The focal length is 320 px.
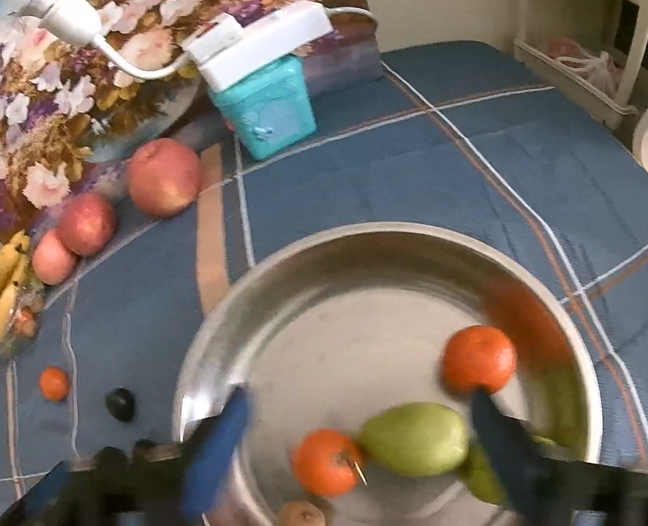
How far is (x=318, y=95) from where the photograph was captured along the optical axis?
1.115 ft

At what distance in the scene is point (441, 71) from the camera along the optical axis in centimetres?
32.7

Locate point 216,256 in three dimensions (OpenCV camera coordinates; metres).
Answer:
(-0.085, -0.007, 0.243)

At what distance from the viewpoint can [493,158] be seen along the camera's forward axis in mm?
233

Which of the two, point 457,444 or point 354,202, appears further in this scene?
point 354,202

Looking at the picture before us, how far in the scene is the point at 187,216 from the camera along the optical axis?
28.5 centimetres

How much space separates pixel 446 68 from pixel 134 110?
0.38 metres

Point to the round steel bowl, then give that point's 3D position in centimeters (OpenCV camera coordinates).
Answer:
[307,252], at (-1.0, -0.6, 19.2)

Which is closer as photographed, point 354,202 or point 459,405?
point 459,405

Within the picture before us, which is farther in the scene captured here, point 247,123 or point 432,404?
point 247,123

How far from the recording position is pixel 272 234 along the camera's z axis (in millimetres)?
238

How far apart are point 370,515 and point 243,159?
324 millimetres

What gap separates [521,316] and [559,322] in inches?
0.96

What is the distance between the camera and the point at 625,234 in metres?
0.17

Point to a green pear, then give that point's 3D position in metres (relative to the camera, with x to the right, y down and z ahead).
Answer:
(413, 438), at (0.039, 0.078, 0.122)

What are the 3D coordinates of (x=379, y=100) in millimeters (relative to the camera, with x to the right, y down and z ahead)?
(55, -180, 311)

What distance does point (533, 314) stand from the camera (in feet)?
0.47

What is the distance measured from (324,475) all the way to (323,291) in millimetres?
111

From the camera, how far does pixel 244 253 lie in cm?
23.5
